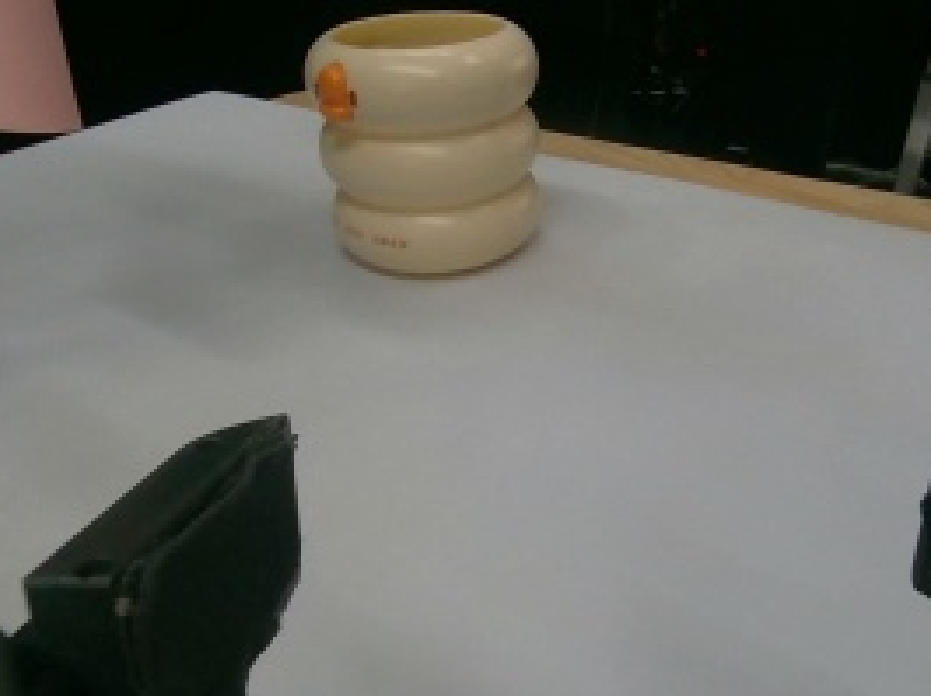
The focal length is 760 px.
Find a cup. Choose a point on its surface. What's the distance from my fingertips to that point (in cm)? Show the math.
Where the fingertips would meet: pixel (591, 463), depth ≈ 11.2 cm
Cup: pixel (425, 141), depth ≈ 31.9 cm
Ahead = object depth - fingertip depth = 31.9 - 11.2 = 20.7 cm
Right of the fingertips ≈ -5.3 cm
Down from the fingertips ≈ -12.3 cm
Total distance = √(ahead² + right² + down²) = √(20.7² + (-5.3)² + (-12.3)²) = 24.7 cm
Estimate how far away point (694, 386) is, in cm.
28.3
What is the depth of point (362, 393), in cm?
28.7
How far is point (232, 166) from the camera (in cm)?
49.4
